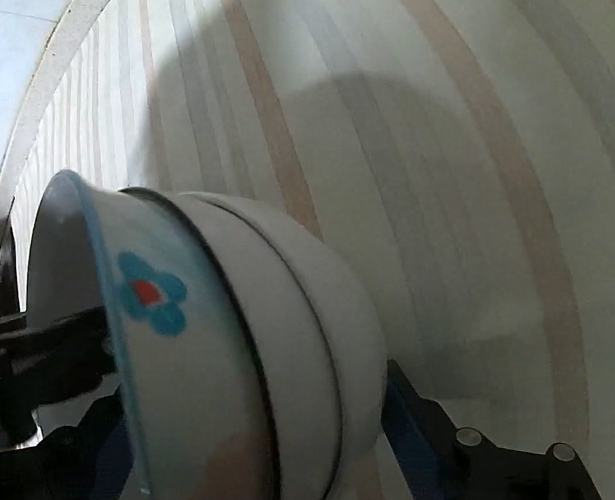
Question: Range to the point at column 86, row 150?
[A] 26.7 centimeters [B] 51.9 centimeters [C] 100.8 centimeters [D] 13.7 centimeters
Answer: [A]

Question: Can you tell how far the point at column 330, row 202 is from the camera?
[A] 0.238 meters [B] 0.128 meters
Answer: [B]

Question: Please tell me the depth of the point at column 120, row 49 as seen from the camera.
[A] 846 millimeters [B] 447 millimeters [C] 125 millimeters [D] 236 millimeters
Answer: [D]

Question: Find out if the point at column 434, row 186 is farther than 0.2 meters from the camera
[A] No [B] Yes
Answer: [A]

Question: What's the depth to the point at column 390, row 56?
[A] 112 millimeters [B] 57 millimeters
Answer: [A]

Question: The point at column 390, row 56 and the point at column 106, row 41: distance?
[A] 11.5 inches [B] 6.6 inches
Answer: [A]

